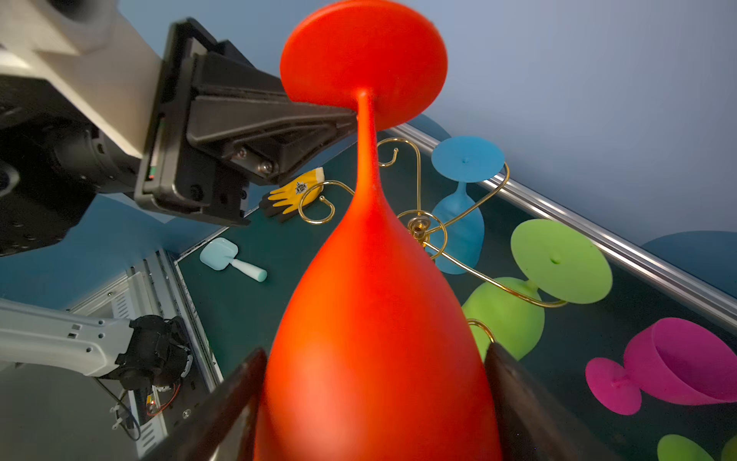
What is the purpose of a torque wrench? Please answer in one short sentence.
A torque wrench is used to tighten fasteners to a specified torque.
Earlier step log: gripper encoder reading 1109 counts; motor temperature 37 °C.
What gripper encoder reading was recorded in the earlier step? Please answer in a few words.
1109 counts
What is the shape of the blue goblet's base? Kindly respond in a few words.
A flat, round disc
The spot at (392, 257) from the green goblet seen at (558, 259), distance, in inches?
8.1in
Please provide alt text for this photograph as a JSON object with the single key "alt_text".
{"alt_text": "Wrist-camera view of colourful stemmed goblets, a wire rack and robotic equipment at a dark work surface."}
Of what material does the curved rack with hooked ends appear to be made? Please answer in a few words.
Brass-coloured metal wire
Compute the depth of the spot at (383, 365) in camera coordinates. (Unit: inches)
2.5in
